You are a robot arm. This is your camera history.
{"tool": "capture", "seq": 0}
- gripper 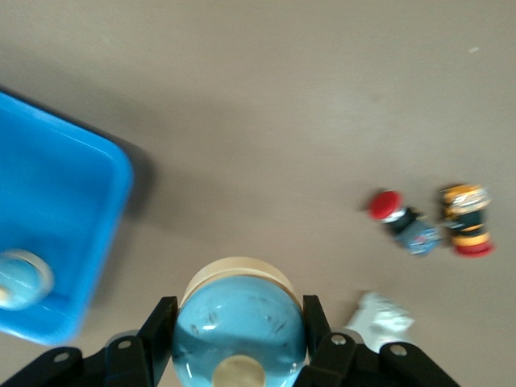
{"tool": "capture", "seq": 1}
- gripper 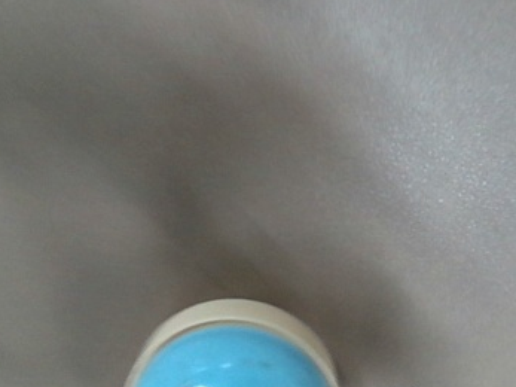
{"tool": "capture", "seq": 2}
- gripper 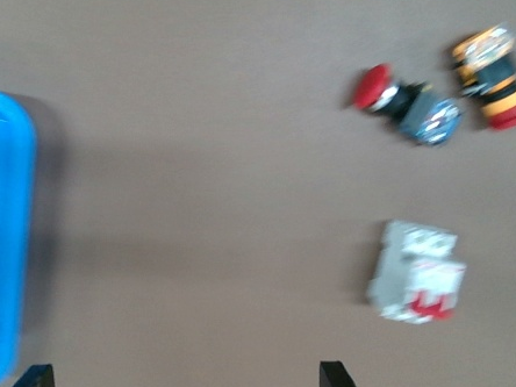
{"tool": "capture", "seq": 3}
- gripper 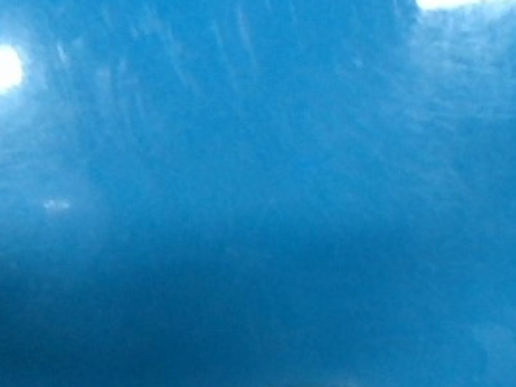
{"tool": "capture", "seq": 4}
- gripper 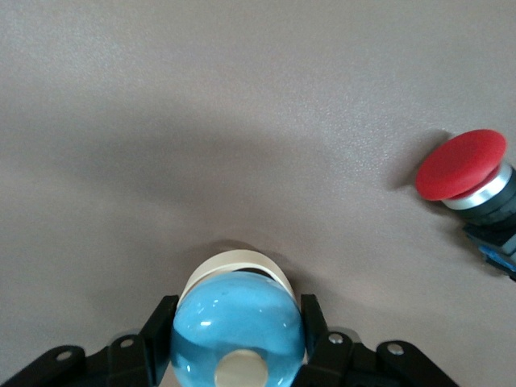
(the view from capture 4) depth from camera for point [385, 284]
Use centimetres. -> About 16.2 cm.
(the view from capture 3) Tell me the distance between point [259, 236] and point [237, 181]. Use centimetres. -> About 1.1 cm.
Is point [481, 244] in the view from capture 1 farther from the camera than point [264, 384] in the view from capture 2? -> No.
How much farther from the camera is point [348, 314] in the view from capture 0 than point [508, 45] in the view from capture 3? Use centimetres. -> 25.9 cm.
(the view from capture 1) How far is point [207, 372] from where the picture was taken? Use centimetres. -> About 13.9 cm.
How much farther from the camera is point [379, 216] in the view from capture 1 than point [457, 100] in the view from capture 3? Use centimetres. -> 2.5 cm.
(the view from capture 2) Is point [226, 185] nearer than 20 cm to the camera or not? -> No.
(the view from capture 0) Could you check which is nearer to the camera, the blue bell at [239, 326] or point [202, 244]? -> The blue bell at [239, 326].
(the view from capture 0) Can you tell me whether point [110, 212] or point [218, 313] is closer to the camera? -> Point [218, 313].
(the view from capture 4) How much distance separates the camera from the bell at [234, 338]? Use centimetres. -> About 12.1 cm.
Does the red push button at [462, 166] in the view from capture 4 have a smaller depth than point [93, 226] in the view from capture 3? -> Yes.
